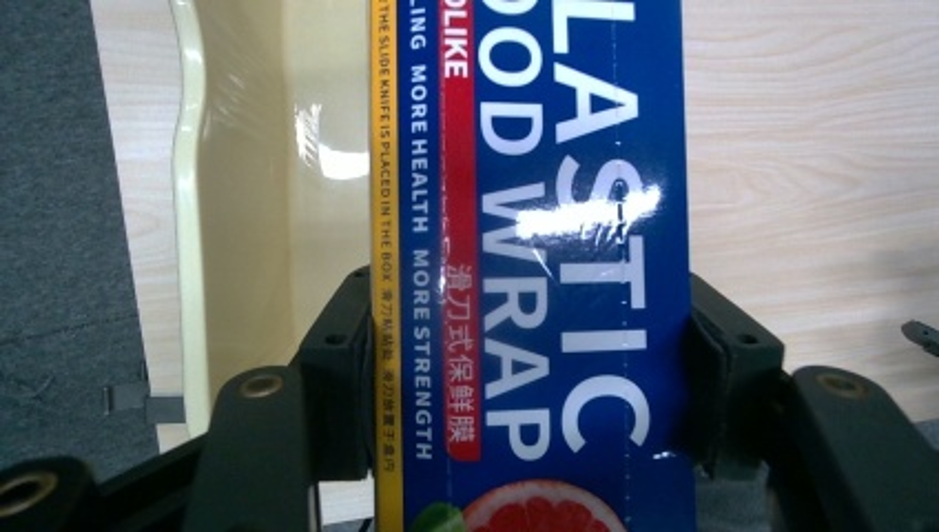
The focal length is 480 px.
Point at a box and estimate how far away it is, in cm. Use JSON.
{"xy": [530, 202], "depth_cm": 8.1}
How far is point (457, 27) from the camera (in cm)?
8.1
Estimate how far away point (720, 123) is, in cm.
40.4
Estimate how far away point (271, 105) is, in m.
0.311
